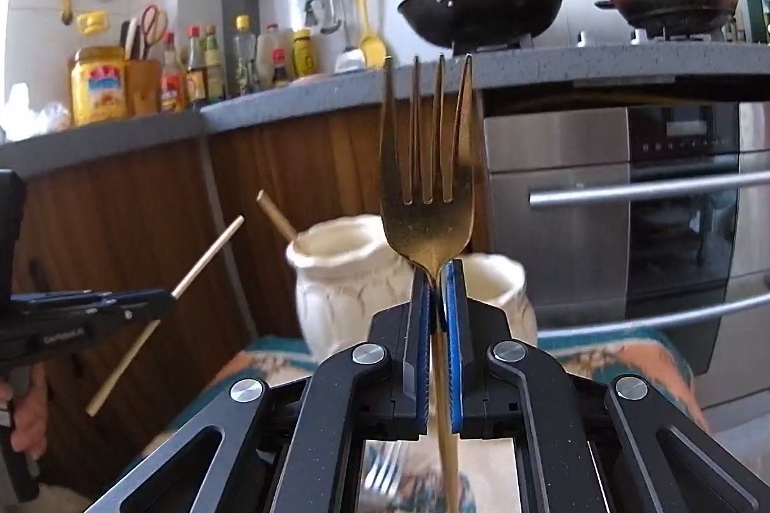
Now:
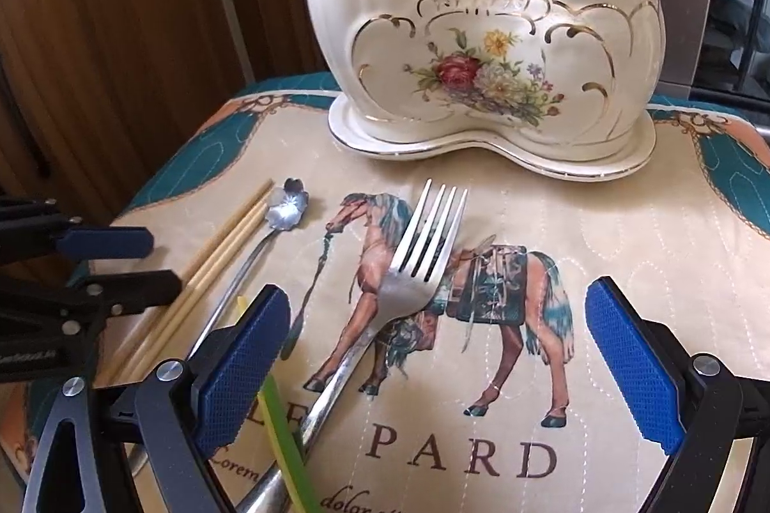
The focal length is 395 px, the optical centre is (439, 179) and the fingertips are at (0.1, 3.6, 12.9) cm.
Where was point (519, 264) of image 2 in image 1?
[445, 481]
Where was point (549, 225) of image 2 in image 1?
[467, 455]
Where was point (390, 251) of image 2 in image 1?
[363, 476]
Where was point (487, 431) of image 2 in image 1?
out of view
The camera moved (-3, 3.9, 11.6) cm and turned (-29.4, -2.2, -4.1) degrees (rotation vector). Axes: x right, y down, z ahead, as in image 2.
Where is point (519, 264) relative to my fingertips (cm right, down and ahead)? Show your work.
In image 1: (445, 481)
Lens distortion: too large to triangulate
Estimated depth ~ 16.2 cm
Right of the camera ~ 3.4 cm
Down from the camera ~ 3.6 cm
From the fingertips = (right, down, depth) - fingertips = (3.4, 3.6, 16.2) - (0.1, 3.6, 12.9) = (3.3, 0.0, 3.3) cm
Would the fingertips close on that exact spot? no
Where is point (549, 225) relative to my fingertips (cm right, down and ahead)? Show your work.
In image 1: (467, 455)
Lens distortion: noticeable, but triangulation still works here
Corrected for the turn = (467, 455) rotated by (29.4, 2.2, 4.1) degrees = (466, 219)
Shift in x = 466 - 549 = -83 px
Pixels from centre = 466 - 439 = 27 px
Depth = (focal length * move right - pixels from centre * move ahead) / shift = (395 * (-3) - 27 * 11.6) / (-83) = (-1185 - 313.2) / (-83) = -1498.2 / (-83) = 18.1 cm
Right of the camera ~ 5.2 cm
Down from the camera ~ 2.2 cm
From the fingertips = (right, down, depth) - fingertips = (5.2, 2.2, 18.1) - (0.1, 3.6, 12.9) = (5.1, -1.4, 5.2) cm
Would the fingertips close on that exact spot? no
